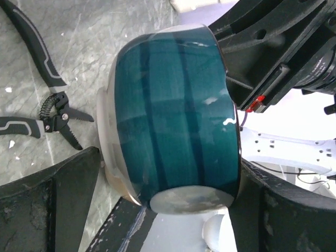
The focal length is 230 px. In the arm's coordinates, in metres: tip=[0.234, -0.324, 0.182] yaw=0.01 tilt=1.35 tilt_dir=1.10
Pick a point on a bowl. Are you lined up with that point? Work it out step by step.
Bowl: pixel (172, 112)
Spot straight below the gripper: (6, 153)
Error right in the picture ≈ -0.047 m (measured in the arm's xy plane; from this camera angle, the point appears right of the landing spot)
Error up in the picture ≈ 0.012 m
Picture right, in the arm's axes = (cos(yaw), sin(yaw)) = (cos(0.01), sin(0.01)) = (1.000, 0.010)
Picture up, in the arm's axes = (-sin(yaw), cos(yaw)) = (-0.010, 1.000)
Move = error right × picture right + error up × picture up = -0.047 × (1.000, 0.010) + 0.012 × (-0.010, 1.000) = (-0.047, 0.012) m
New position = tip + move = (0.234, -0.324) + (-0.047, 0.012) = (0.187, -0.312) m
Length of the move = √((-0.047)² + 0.012²) = 0.049 m
Lined up (within 0.02 m)? 0.049 ≥ 0.02, so no
